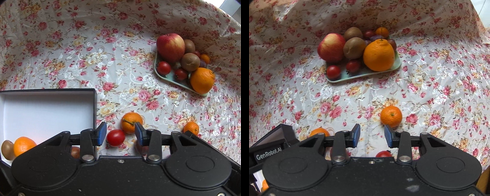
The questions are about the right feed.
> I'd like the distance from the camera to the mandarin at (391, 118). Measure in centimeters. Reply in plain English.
Seen from the camera, the mandarin at (391, 118) lies at a depth of 18.7 cm.
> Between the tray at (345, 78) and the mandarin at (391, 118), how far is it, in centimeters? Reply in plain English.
Taking depth into account, the mandarin at (391, 118) and the tray at (345, 78) are 13.2 cm apart.
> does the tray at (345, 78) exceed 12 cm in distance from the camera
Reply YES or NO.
YES.
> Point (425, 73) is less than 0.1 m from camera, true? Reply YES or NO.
NO.
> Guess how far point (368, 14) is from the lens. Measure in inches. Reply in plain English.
From the lens, point (368, 14) is about 9.2 in away.
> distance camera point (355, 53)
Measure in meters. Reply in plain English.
Point (355, 53) lies at roughly 0.216 m from the camera.
